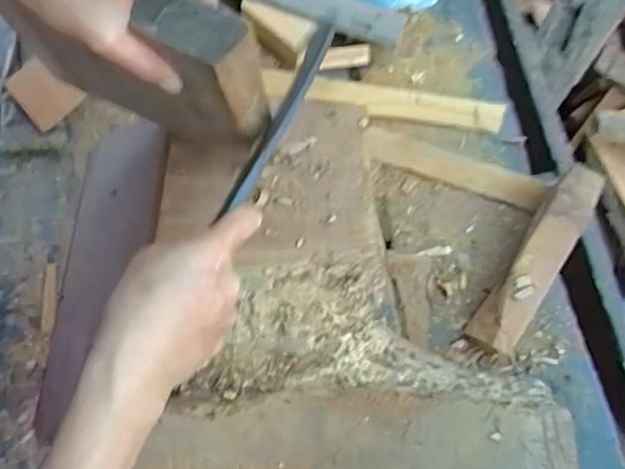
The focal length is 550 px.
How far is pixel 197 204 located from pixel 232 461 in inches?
7.91

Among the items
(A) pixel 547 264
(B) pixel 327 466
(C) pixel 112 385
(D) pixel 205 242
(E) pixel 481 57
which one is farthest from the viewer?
(E) pixel 481 57

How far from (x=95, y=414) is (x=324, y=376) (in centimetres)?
19.8

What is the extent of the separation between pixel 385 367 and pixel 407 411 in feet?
0.132

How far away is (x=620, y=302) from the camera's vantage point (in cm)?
65.2

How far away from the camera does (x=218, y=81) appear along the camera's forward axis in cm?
31.7

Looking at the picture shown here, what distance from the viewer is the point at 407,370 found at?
43.6 centimetres

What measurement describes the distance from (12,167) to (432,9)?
0.537 m

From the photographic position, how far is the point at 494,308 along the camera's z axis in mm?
554

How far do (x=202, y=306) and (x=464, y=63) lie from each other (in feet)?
1.638

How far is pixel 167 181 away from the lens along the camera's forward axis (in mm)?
462

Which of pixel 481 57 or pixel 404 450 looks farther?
pixel 481 57

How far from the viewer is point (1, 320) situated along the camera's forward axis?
0.588 m

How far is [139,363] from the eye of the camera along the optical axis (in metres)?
0.285

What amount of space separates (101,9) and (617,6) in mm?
1032

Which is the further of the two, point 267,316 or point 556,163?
point 556,163

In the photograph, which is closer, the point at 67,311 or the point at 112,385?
the point at 112,385

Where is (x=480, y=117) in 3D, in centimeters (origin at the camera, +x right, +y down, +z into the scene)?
(19.8, -13.8, 64.4)

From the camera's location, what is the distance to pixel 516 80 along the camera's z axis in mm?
755

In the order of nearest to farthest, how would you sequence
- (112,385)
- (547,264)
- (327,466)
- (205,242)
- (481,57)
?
(112,385) < (205,242) < (327,466) < (547,264) < (481,57)

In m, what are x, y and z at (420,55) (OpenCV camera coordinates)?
(0.133, -0.220, 0.672)

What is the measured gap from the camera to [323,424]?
1.350 ft

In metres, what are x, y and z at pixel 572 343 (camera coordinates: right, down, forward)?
(0.279, 0.117, 0.588)
